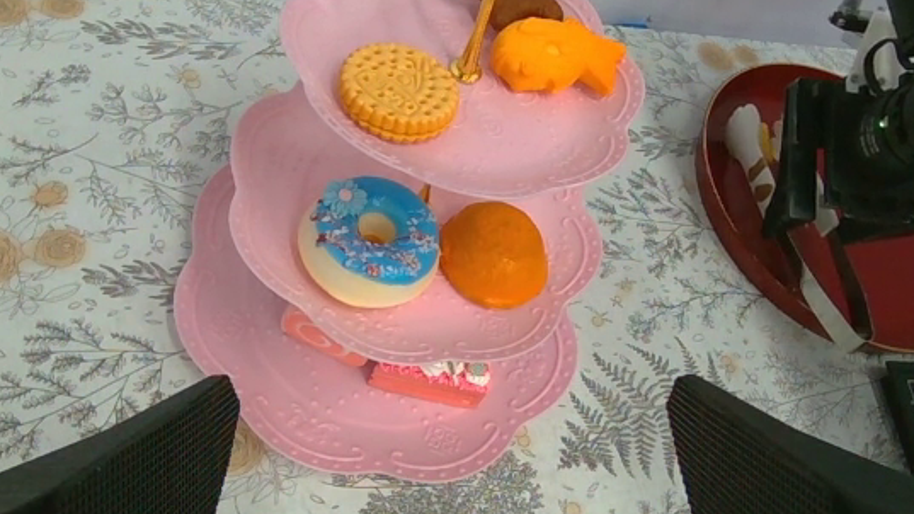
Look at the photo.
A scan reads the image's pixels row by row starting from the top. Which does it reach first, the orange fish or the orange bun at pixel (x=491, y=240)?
The orange fish

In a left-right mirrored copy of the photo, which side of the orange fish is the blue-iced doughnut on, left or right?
Right

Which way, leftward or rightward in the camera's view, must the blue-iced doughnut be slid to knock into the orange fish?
Rightward

